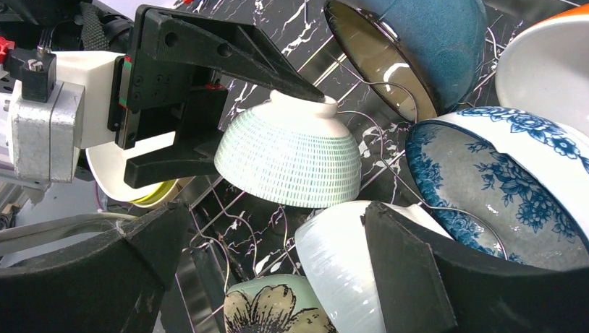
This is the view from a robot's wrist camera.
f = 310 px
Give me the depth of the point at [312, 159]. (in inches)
7.7

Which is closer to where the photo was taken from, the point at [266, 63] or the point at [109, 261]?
point at [109, 261]

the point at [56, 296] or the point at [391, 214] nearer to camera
point at [56, 296]

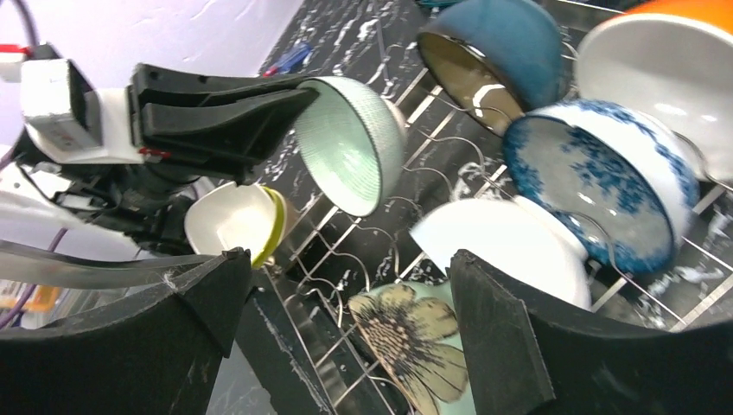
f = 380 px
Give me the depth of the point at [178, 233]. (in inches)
18.3

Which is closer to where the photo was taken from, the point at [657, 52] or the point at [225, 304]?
point at [225, 304]

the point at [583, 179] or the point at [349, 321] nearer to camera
point at [583, 179]

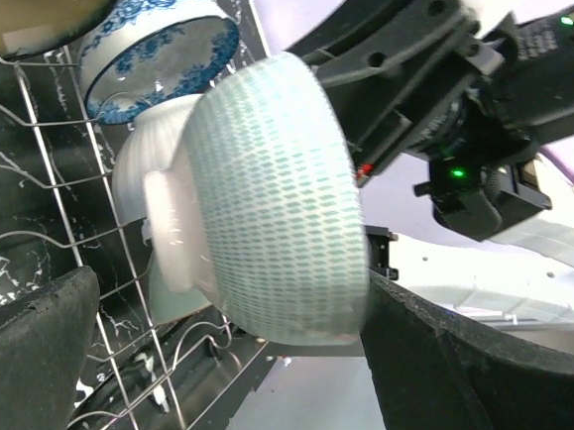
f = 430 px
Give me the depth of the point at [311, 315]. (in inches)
5.3

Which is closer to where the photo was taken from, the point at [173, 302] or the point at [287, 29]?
point at [173, 302]

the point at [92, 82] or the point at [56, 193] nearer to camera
point at [92, 82]

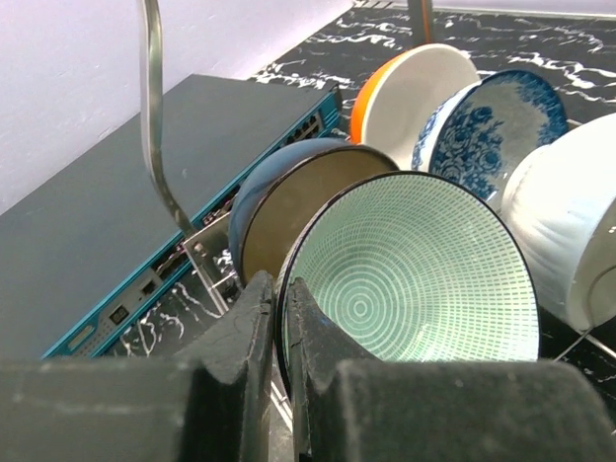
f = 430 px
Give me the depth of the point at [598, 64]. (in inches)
18.9

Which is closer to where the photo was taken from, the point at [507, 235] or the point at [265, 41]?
point at [507, 235]

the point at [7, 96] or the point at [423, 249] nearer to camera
point at [423, 249]

